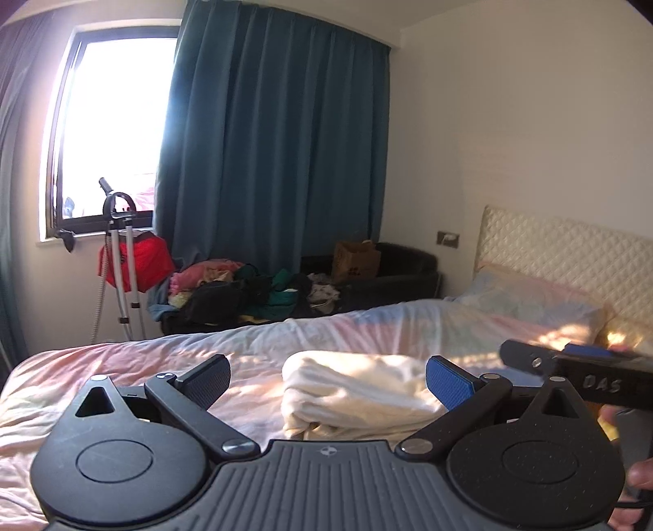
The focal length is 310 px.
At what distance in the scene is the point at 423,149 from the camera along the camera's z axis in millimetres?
1724

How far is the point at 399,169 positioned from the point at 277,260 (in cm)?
103.6

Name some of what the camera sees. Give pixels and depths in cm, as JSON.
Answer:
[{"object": "pastel pink-and-blue bedsheet", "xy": [122, 368], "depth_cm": 61.6}, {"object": "pale pillow", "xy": [531, 302], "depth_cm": 102.6}]

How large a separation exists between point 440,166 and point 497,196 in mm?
436

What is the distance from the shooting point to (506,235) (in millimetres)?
1275

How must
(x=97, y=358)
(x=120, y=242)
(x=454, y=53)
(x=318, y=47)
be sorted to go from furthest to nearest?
(x=318, y=47) → (x=454, y=53) → (x=120, y=242) → (x=97, y=358)

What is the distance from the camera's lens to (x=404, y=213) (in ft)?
6.391

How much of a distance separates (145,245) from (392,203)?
1592 millimetres

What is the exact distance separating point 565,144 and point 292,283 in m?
1.548

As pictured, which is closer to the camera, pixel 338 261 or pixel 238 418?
pixel 238 418

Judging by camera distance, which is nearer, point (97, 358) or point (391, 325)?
point (97, 358)

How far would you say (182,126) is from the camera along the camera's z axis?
1.424m

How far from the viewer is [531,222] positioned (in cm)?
116.1

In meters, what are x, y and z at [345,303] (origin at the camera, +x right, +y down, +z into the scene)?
(0.077, 0.089, 1.470)

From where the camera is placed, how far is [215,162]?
61.90 inches

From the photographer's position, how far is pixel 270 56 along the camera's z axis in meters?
1.522

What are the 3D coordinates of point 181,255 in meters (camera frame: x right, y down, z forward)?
(-0.853, -0.166, 1.587)

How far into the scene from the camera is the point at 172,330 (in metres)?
1.308
